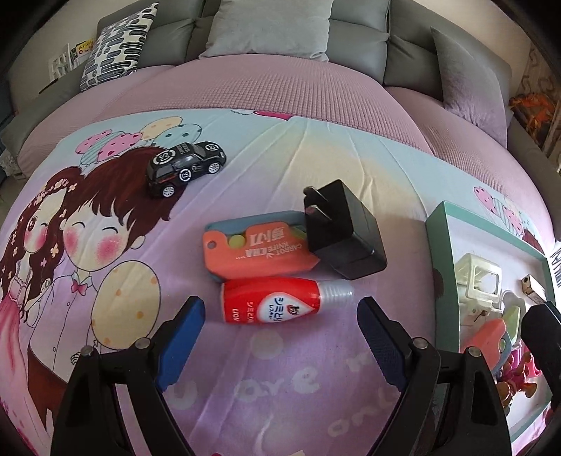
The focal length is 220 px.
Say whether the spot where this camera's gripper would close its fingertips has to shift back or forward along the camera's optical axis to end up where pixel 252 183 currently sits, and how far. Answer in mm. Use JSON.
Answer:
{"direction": "forward", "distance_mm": 39}

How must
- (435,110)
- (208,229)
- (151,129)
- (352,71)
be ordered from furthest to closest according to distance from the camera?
(352,71)
(435,110)
(151,129)
(208,229)

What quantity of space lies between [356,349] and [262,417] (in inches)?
2.71

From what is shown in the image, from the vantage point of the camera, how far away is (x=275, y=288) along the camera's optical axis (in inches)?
4.27

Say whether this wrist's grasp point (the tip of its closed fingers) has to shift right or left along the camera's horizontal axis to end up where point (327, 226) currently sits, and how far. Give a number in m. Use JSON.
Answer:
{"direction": "right", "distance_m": 0.024}

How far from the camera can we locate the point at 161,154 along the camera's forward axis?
146 millimetres

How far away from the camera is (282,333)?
117 mm

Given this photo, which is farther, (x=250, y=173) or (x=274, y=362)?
(x=250, y=173)

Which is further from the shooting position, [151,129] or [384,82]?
[384,82]

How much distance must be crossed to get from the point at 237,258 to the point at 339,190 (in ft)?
0.22

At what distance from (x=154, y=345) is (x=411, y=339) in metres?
0.10

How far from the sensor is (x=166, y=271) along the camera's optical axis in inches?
5.01

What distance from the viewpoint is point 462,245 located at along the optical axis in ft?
0.50

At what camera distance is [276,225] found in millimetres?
130

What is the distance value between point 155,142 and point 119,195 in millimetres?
80

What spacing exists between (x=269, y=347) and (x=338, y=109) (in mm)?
343

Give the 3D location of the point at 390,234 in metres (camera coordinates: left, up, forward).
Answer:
(-0.088, 0.005, 0.155)

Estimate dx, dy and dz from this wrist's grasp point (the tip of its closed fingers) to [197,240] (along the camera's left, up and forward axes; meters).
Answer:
(0.056, 0.036, 0.010)

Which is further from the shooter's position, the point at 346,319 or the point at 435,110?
the point at 435,110

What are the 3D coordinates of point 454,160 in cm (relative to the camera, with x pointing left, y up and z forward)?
(-34.8, 16.1, 30.0)

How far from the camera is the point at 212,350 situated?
107mm

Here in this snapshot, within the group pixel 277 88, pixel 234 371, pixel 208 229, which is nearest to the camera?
pixel 234 371

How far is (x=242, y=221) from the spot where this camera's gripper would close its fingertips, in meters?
0.05

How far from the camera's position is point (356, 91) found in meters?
0.35

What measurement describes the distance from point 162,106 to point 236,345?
382 millimetres

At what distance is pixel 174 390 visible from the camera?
0.09 m

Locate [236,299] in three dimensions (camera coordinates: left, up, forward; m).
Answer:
(0.021, -0.029, 0.103)
